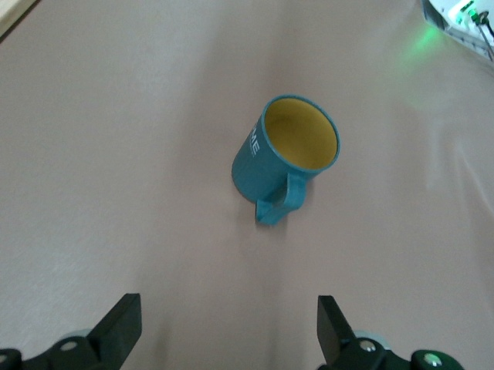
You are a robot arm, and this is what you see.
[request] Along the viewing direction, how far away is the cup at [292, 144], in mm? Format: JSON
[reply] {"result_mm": 303}
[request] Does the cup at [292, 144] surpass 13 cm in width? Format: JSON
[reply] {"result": false}
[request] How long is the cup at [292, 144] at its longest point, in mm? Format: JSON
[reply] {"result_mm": 112}
